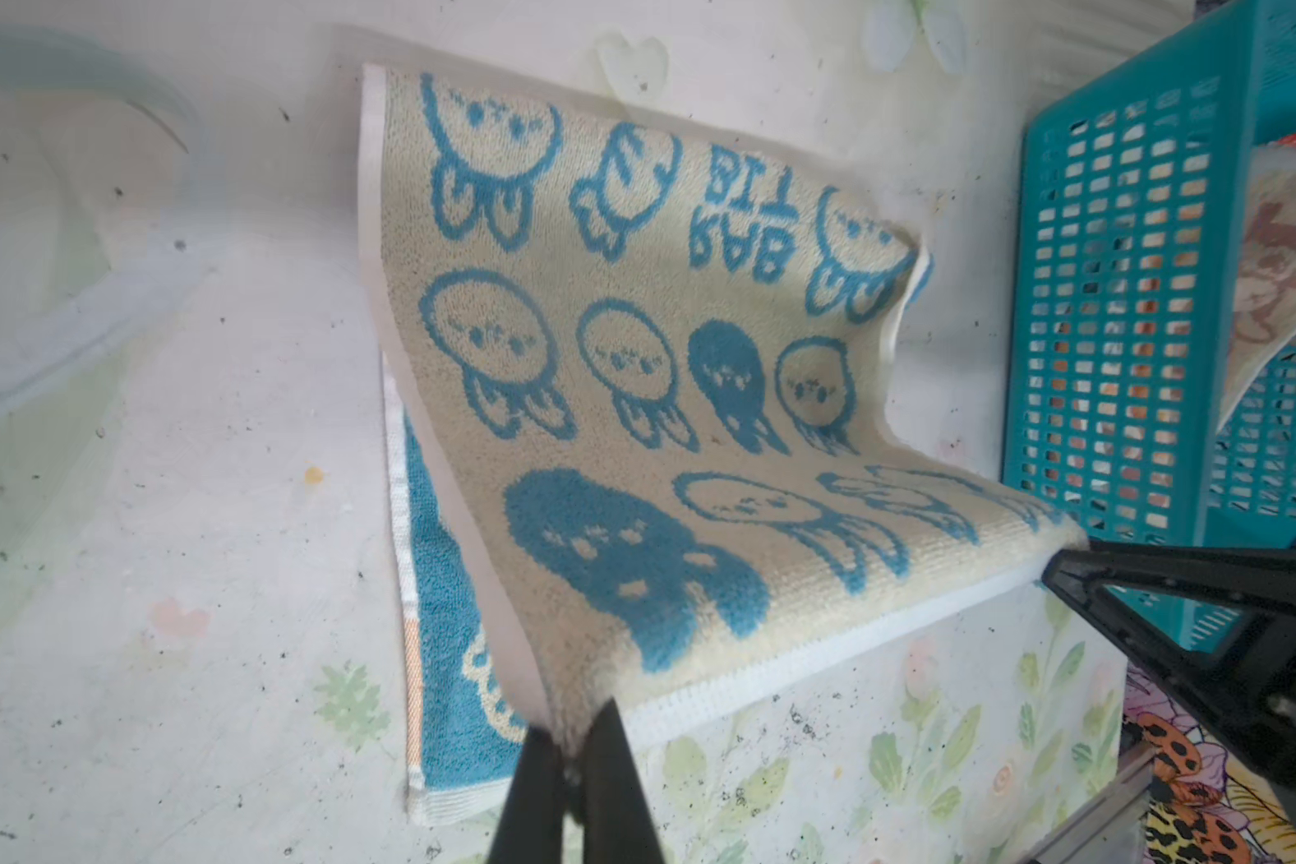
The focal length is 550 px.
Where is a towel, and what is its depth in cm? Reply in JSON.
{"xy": [634, 298], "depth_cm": 22.1}
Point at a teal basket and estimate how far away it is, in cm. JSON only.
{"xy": [1139, 150], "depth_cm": 29.0}
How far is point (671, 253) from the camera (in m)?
0.23
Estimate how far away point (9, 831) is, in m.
0.17
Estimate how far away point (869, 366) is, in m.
0.27
